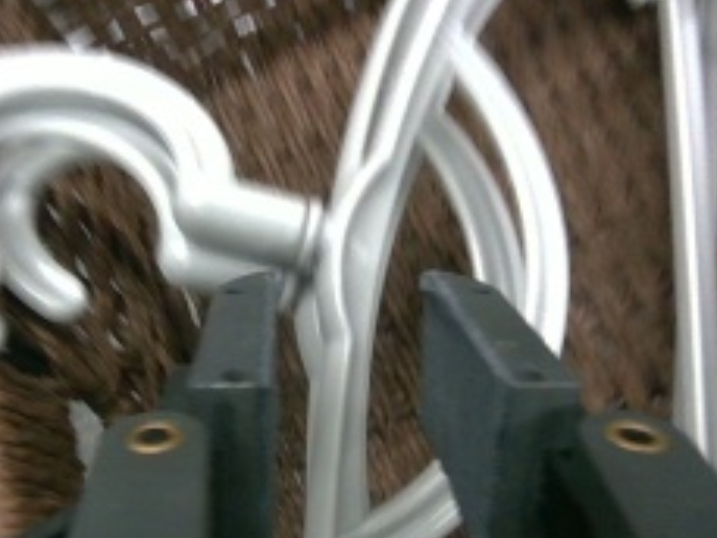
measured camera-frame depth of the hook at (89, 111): 0.139 m
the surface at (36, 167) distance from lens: 0.143 m
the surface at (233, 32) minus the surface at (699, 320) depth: 0.054 m
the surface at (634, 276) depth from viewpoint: 0.211 m
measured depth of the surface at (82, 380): 0.152 m
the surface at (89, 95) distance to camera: 0.136 m
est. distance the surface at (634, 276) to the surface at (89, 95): 0.162 m
